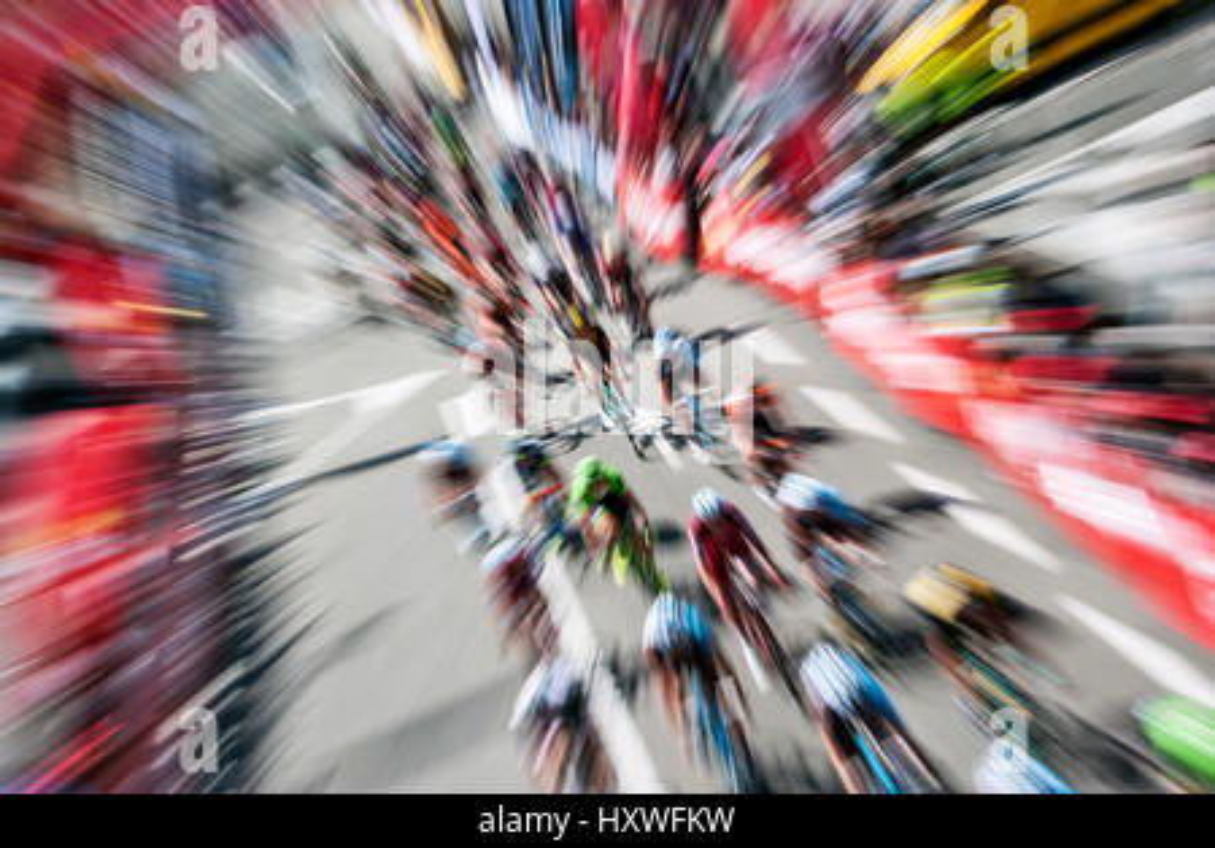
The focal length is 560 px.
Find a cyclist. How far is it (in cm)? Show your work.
Position in the image: (970, 636)
Endpoints: (930, 568), (1021, 708)
Span in the image = √((1021 - 930)² + (708 - 568)²) = 167 px
True span ≈ 83.4 cm
Depth = focal length × true span / span in the image = 560 × 83.4 / 167 = 279.7 cm
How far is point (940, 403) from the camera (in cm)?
359.0
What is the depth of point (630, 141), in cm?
389.3
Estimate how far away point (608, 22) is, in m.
3.514
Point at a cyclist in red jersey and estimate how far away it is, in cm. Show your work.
Position in the image: (730, 552)
Endpoints: (700, 490), (741, 625)
Span in the image = √((741 - 700)² + (625 - 490)²) = 141 px
True span ≈ 81.5 cm
Depth = focal length × true span / span in the image = 560 × 81.5 / 141 = 323.7 cm
